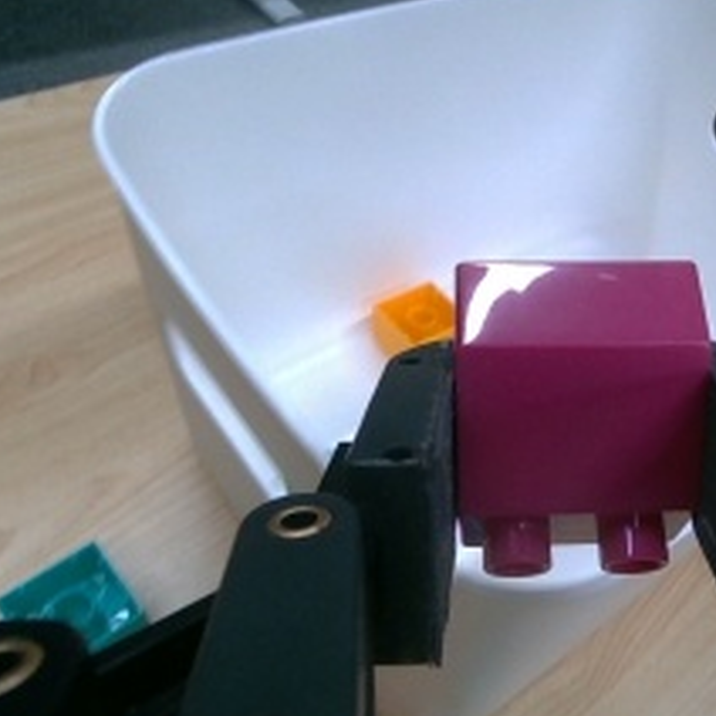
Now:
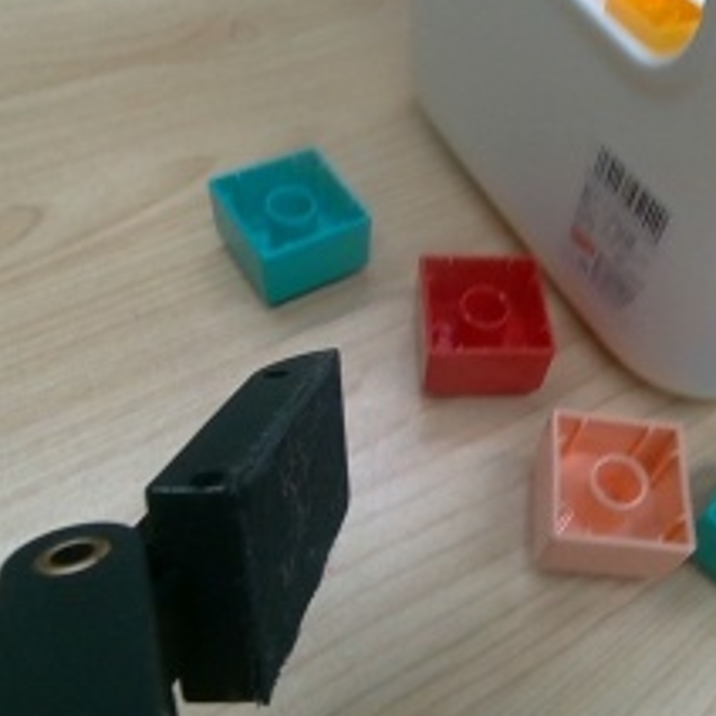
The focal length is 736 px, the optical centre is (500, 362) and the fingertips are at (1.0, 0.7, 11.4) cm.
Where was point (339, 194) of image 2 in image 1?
[117, 583]
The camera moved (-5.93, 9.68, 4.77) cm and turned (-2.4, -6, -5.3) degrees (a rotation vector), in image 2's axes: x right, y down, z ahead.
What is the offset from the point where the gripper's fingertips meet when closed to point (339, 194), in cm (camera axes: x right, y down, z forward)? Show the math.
In image 1: (117, 583)
Lens distortion: small
With the camera's turn undone = (117, 583) rotated by (2.4, 6, 5.3) degrees = (198, 510)
Disparity in y = 510 - 194 = 316 px
Pixels from centre = 510 - 362 = 148 px
Depth = (focal length * move down - pixels from centre * move ahead) / disparity = (736 * 9.68 - 148 * 4.77) / 316 = (7124.48 - 705.96) / 316 = 6418.52 / 316 = 20.3 cm
Right of the camera = (x - centre x) * depth / focal length = (339 - 500) * 20.3 / 736 = -4.4 cm
Down from the camera = (y - centre y) * depth / focal length = (194 - 362) * 20.3 / 736 = -4.6 cm
Offset = (right, down, depth) - fingertips = (-4.4, -4.6, 20.3) - (1.0, 0.7, 11.4) = (-5.4, -5.3, 8.9) cm
Would the fingertips close on that exact spot? no
